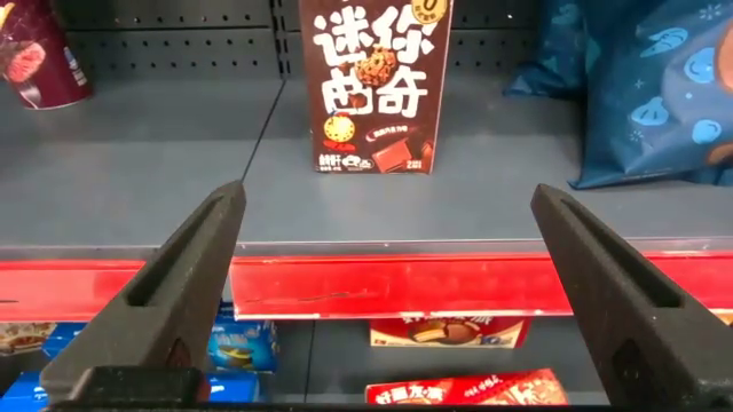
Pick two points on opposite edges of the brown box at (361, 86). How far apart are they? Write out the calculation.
Physical size ≈ 8.6 cm
Edges: (308, 86), (442, 86)
Size in pixels = 442 - 308 = 134 px
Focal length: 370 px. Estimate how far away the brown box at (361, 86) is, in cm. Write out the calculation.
Distance from the camera = focal length * physical size / size in pixels = 370 * 8.6 / 134 = 23.7 cm
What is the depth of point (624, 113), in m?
0.242
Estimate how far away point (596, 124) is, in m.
0.263
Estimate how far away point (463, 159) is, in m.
0.289
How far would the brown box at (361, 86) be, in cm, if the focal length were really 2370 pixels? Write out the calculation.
Distance from the camera = focal length * physical size / size in pixels = 2370 * 8.6 / 134 = 152.1 cm
